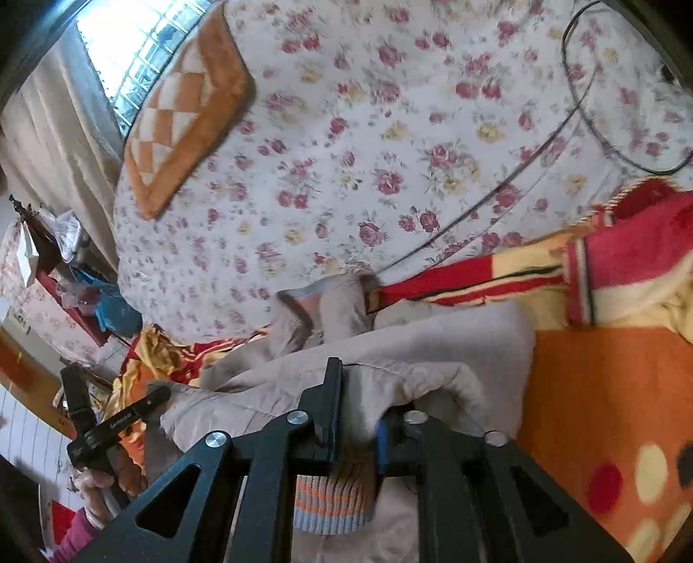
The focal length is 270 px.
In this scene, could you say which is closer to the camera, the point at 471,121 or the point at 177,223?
the point at 471,121

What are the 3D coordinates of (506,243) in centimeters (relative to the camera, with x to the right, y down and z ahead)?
(15.8, -5.4, 23.6)

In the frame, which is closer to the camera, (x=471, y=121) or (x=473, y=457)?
(x=473, y=457)

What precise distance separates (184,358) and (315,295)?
483mm

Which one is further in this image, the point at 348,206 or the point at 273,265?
the point at 273,265

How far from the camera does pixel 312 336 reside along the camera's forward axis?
0.33m

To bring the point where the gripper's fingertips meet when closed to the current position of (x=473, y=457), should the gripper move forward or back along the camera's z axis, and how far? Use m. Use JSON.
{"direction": "back", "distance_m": 0.068}

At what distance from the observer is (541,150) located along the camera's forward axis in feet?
0.58

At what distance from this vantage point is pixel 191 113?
0.926ft

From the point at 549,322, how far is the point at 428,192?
16.5cm

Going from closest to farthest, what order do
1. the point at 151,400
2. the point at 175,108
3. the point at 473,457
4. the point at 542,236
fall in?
the point at 473,457
the point at 542,236
the point at 151,400
the point at 175,108

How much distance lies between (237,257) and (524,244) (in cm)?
38.8

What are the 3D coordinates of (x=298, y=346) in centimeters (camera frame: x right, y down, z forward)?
(-6.4, 6.0, 31.6)

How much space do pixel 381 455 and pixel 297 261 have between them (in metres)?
0.29

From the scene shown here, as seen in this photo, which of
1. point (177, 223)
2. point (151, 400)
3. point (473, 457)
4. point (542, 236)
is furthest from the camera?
point (177, 223)

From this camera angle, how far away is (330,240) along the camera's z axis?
0.31 meters

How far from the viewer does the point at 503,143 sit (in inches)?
7.52

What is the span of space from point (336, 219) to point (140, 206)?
1.570 feet

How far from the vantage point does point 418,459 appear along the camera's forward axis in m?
0.06

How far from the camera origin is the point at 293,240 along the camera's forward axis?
328mm

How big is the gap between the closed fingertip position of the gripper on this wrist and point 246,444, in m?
0.07

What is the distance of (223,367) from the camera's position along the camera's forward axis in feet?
1.21

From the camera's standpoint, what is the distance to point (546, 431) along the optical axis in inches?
4.67

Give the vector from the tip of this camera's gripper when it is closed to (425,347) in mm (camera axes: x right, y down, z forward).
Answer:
(45, -5, 30)

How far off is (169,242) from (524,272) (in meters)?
0.62

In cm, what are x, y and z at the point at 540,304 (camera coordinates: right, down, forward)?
(16.0, 0.7, 18.5)

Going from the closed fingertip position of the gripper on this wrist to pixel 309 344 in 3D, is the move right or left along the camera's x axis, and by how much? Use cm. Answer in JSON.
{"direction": "left", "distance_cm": 5.1}
